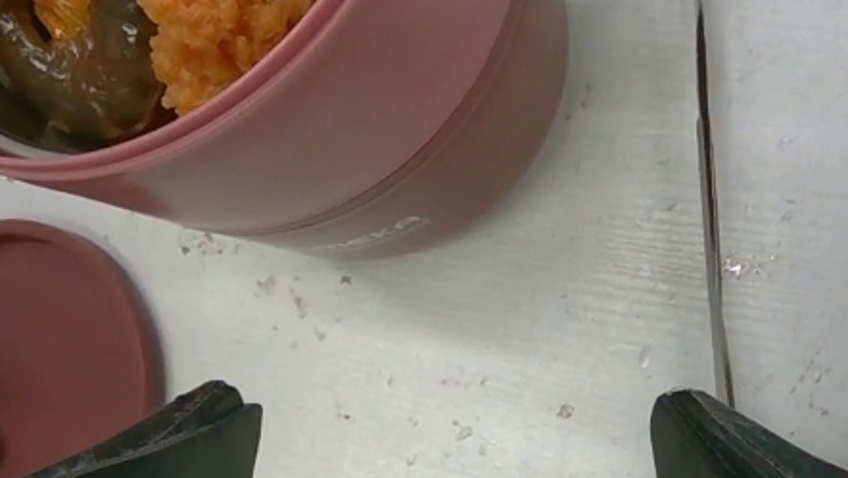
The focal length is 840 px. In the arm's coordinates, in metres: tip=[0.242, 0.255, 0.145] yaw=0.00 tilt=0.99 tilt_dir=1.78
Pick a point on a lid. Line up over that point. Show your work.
Lid: at (14, 327)
Spot straight below the gripper: (580, 385)
Offset right in the image ≈ -0.238 m
Offset up in the image ≈ 0.023 m
Image right, in the arm's axes = (cos(yaw), sin(yaw)) = (cos(0.00), sin(0.00)) = (1.000, 0.000)
Image up, in the arm's axes = (-sin(yaw), cos(yaw)) = (0.000, 1.000)
Move = offset right · image right + offset up · image up = -0.238 · (1.000, 0.000) + 0.023 · (0.000, 1.000) = (-0.238, 0.023) m
Target = tip + move = (0.242, 0.255) + (-0.238, 0.023) = (0.004, 0.278) m
Distance to move = √((-0.238)² + 0.023²) = 0.239 m
Lined up already (within 0.02 m)? 0.239 ≥ 0.02, so no
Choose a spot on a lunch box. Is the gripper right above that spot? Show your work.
Lunch box: at (369, 141)
Spot straight below the gripper: (580, 385)
Offset right in the image ≈ -0.026 m
Offset up in the image ≈ 0.055 m
Image right, in the arm's axes = (cos(yaw), sin(yaw)) = (cos(0.00), sin(0.00)) = (1.000, 0.000)
Image up, in the arm's axes = (-sin(yaw), cos(yaw)) = (0.000, 1.000)
Move = offset right · image right + offset up · image up = -0.026 · (1.000, 0.000) + 0.055 · (0.000, 1.000) = (-0.026, 0.055) m
Target = tip + move = (0.242, 0.255) + (-0.026, 0.055) = (0.216, 0.310) m
Distance to move = √((-0.026)² + 0.055²) = 0.061 m
Lined up (within 0.02 m)? 0.061 ≥ 0.02, so no
